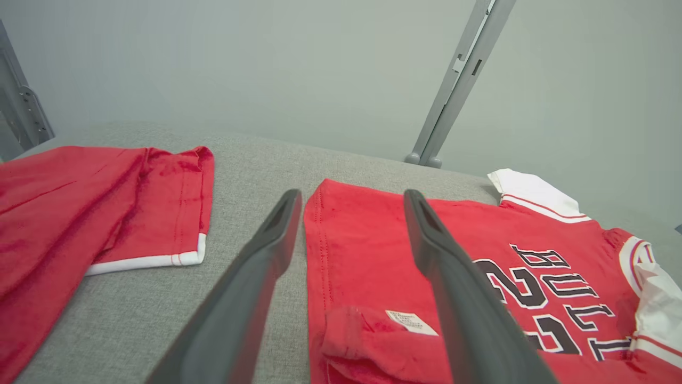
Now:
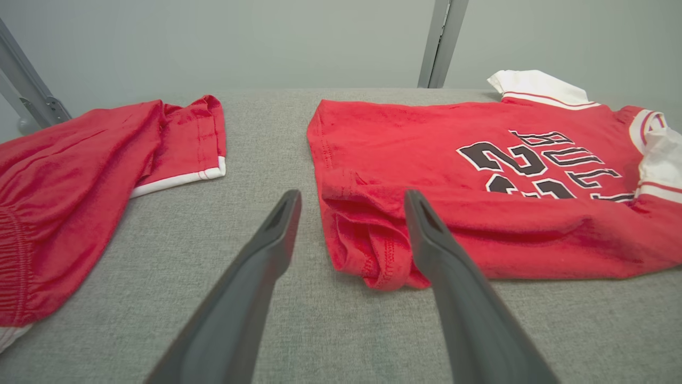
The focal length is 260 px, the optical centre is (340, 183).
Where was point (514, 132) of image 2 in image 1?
[515, 247]
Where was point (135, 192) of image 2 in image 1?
[90, 270]
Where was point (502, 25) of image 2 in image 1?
[500, 112]
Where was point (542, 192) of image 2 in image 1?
[543, 331]
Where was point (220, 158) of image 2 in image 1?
[201, 235]
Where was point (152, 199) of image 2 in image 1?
[109, 283]
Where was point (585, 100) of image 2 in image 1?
[577, 212]
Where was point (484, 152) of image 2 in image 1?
[488, 275]
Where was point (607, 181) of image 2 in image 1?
[602, 321]
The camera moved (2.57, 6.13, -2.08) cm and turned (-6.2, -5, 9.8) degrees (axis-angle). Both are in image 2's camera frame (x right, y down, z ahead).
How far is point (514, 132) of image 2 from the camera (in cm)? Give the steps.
Same point in image 1: (515, 247)
Lens distortion: small
Without the rotation = (515, 247) rotated by (6.2, 5, -9.8) degrees = (554, 187)
Disparity in y = 187 - 132 = 55 px
Pixels from centre = 187 - 183 = 4 px
Depth = (focal length × move down - pixels from centre × move ahead) / disparity = (260 × 6.13 - 4 × (-2.08)) / 55 = (1593.8 - (-8.32)) / 55 = 1602.12 / 55 = 29.1 cm
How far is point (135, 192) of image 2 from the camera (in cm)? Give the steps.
Same point in image 1: (90, 270)
Lens distortion: too large to triangulate
Depth ≈ 21.5 cm
